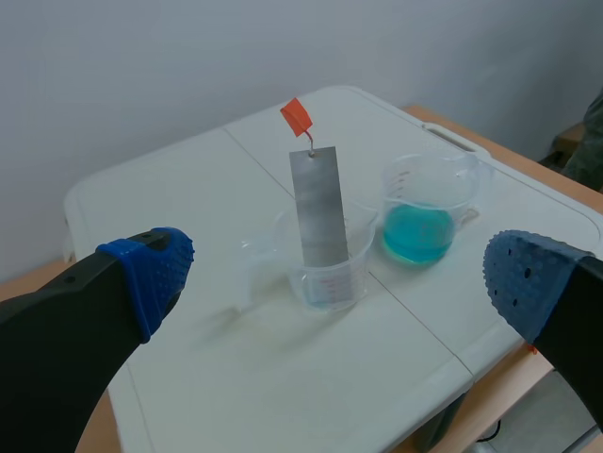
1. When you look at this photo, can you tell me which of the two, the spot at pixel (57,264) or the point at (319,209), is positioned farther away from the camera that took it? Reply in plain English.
Out of the spot at pixel (57,264) and the point at (319,209), the one further from the camera is the spot at pixel (57,264).
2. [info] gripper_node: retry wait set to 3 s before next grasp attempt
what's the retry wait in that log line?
3 s
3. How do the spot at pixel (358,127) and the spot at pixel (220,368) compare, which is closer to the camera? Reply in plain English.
Between the spot at pixel (358,127) and the spot at pixel (220,368), the one that comes first in depth is the spot at pixel (220,368).
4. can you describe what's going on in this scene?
two clear plastic jugs sit on a white tabletop, one holding a blue-green liquid and the other with a flat metal strip standing in it. the strip has an orange tag attached at the top. two dark gripper fingers with blue tips reach in from the left and right sides.
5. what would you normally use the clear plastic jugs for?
they're normally used for measuring and pouring liquids.
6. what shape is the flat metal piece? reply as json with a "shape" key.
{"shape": "rectangle"}
